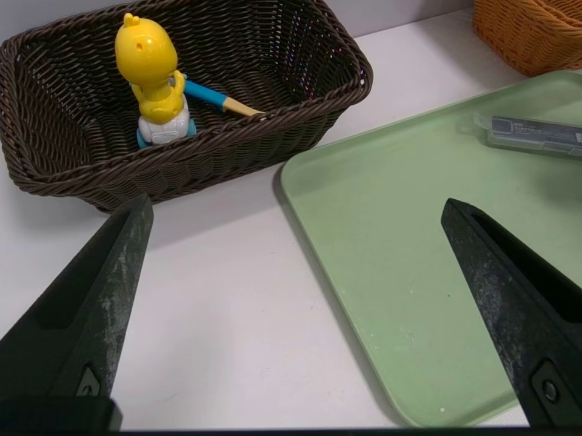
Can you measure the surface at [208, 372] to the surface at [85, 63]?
0.325 metres
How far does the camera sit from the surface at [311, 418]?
0.280 metres
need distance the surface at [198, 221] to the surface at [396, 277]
0.186 metres
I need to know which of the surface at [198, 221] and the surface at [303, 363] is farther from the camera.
the surface at [198, 221]
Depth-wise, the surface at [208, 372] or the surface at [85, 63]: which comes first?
the surface at [208, 372]
